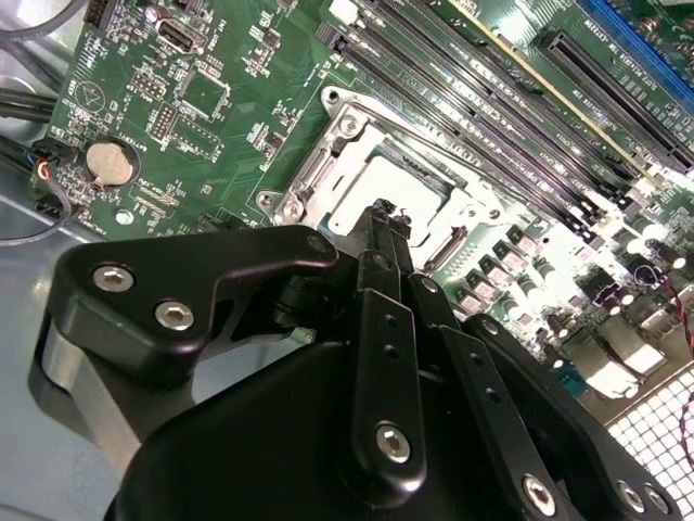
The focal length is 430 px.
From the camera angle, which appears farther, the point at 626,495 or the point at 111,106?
the point at 111,106

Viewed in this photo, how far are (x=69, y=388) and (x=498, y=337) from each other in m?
0.100

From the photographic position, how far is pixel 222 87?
0.180 m

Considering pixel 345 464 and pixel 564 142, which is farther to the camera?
pixel 564 142

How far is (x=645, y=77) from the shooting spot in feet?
0.586

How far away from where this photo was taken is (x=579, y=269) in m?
0.224

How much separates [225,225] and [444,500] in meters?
0.166

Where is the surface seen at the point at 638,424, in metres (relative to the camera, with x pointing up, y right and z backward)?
(-0.084, 0.148, -0.215)

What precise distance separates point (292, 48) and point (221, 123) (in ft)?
0.144

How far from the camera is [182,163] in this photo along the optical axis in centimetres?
19.5

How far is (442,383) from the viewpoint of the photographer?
0.301 feet

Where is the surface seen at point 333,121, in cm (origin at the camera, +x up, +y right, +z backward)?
(5.8, -0.5, -18.1)

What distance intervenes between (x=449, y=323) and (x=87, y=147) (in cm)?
17.7

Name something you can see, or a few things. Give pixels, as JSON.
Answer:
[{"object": "square window", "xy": [385, 193]}]

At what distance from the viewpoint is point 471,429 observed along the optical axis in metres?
0.078

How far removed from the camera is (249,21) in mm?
168

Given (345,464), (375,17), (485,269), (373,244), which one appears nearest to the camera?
(345,464)

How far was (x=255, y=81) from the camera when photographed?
0.586ft
